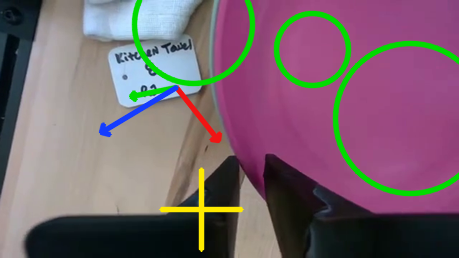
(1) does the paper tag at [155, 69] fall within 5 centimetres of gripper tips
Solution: nope
